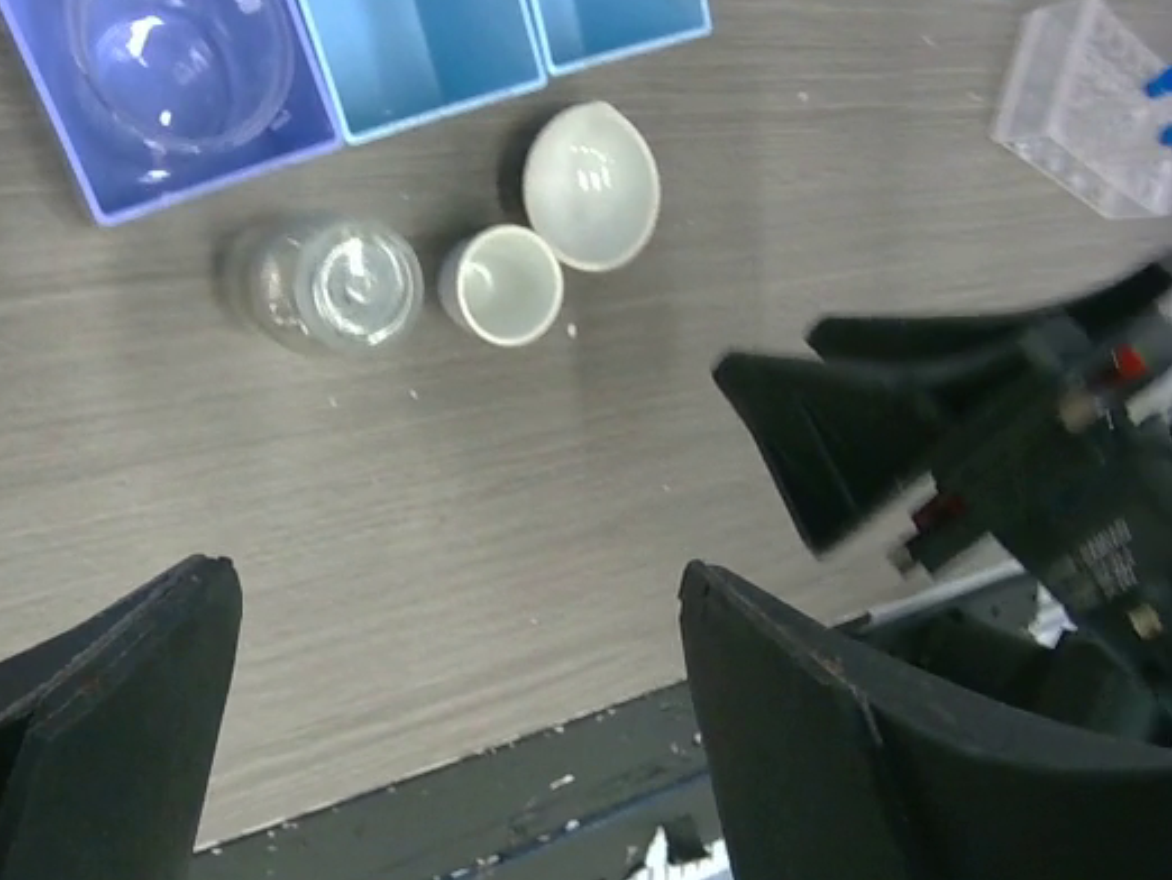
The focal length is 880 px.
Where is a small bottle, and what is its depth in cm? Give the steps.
Position in the image: (324, 281)
Edges: (323, 218), (323, 351)
Apparent size = 351 − 218 = 133 px
True size ≈ 3.7 cm
Depth = focal length × true size / apparent size = 880 × 3.7 / 133 = 24.5 cm
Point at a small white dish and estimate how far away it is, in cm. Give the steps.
Position in the image: (593, 178)
Edges: (538, 134), (648, 244)
Apparent size = √((648 − 538)² + (244 − 134)²) = 156 px
True size ≈ 6.5 cm
Depth = focal length × true size / apparent size = 880 × 6.5 / 156 = 36.7 cm
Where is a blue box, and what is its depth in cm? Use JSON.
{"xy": [418, 12], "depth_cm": 32.9}
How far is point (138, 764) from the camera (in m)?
0.103
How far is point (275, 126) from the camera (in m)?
0.262
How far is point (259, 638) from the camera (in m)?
0.352
